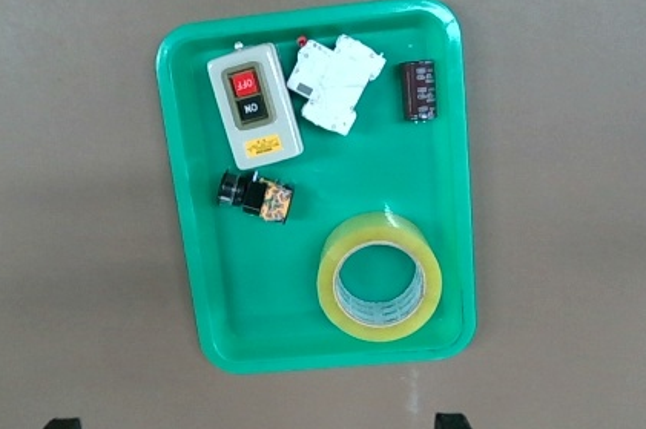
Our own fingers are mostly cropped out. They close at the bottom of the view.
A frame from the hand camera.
Judging by the wrist camera, the tool tip reaches alignment with the yellow label by moving up.
The left/right displacement of the yellow label relative to the tool tip is 0.9 inches left.
The tape at pixel (392, 319) is located 15.7 inches from the end effector's fingertips.
Along the gripper's pointing direction, the green tray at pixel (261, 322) lies ahead of the fingertips by 16.8 inches.
The green tray is positioned to the gripper's left.
Moving straight along its axis, the tool tip reaches the level of the yellow label after 13.8 inches.
